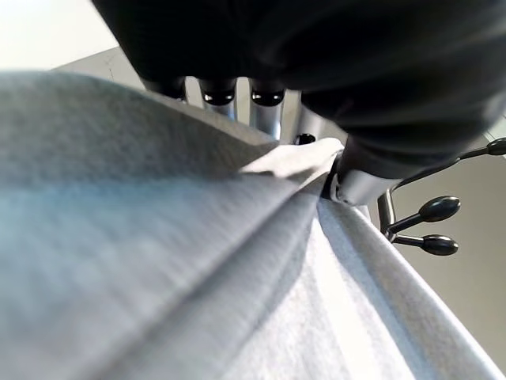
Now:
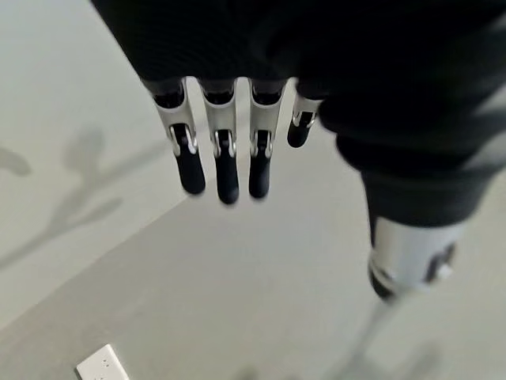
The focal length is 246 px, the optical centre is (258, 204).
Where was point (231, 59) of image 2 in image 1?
on the gripper
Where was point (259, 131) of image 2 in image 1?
moved
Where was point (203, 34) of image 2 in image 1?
on the gripper
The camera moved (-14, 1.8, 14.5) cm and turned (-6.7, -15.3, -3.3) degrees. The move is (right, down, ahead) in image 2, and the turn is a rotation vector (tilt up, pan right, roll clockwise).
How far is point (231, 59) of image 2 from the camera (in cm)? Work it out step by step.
Same point in image 1: it moves with the camera, so can't triangulate
Depth by eye ~ 6.1 cm
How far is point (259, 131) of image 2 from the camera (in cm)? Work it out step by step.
Same point in image 1: it moved, so can't triangulate
Depth by eye ~ 15.5 cm
